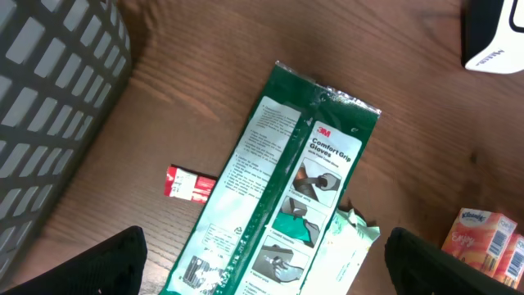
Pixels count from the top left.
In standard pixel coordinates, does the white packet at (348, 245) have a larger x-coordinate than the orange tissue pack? No.
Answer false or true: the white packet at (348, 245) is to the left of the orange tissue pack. True.
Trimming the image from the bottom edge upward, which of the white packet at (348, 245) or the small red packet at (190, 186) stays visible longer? The small red packet.
